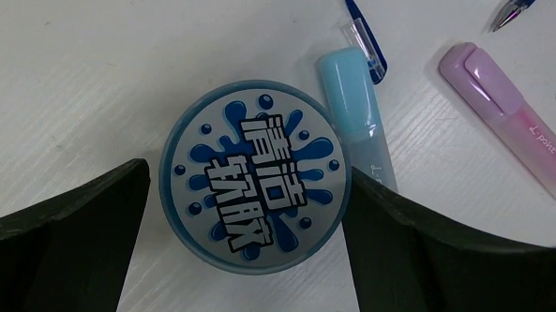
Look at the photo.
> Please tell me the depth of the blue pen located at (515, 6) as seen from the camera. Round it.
21 cm
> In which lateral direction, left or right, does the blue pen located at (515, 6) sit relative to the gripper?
Right
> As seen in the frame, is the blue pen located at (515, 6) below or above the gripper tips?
Above
